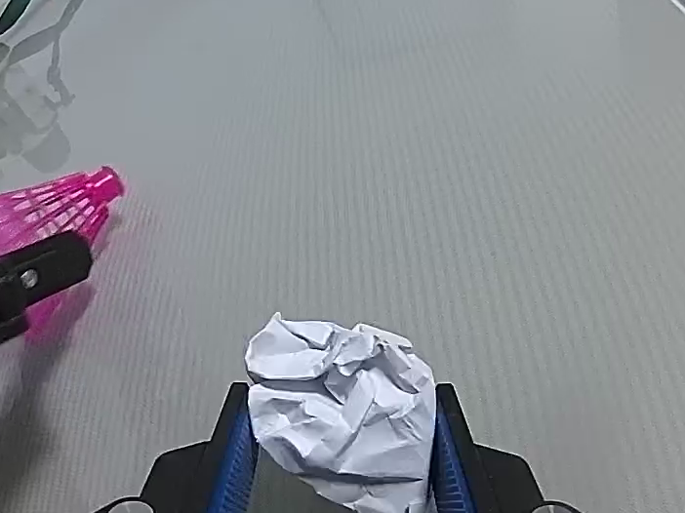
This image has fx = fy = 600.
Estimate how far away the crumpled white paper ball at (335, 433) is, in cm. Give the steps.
Real span: about 3.4 cm
Endpoints: (327, 500), (349, 327)
Span in pixels = sqrt((349 - 327)^2 + (500 - 327)^2) = 174 px
Distance = focal length * real span / span in pixels = 600 * 3.4 / 174 = 11.7 cm
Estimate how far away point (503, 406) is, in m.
0.130
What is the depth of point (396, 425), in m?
0.106
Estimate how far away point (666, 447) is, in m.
0.108
